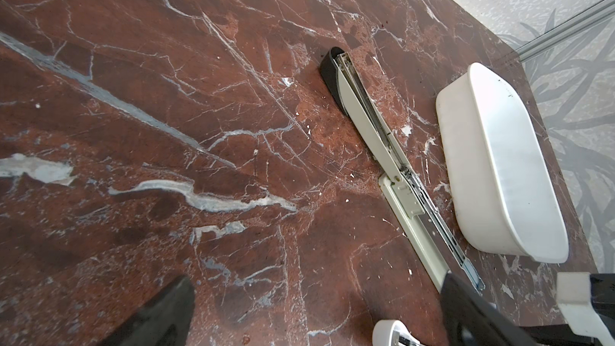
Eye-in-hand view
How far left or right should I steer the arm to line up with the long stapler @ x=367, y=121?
2.2 in to the right

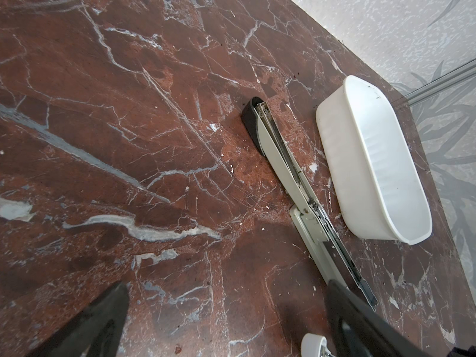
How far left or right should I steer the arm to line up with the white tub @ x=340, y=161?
7.0 in to the right

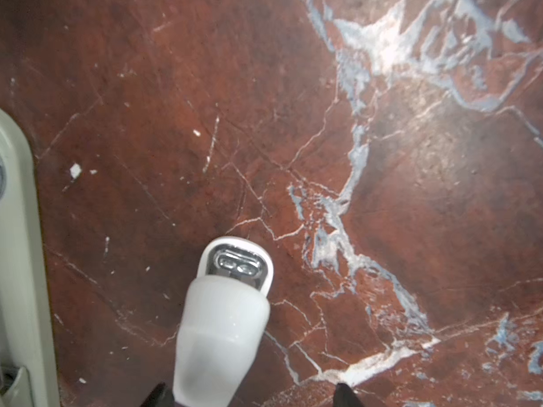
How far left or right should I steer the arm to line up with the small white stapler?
0.3 in to the left

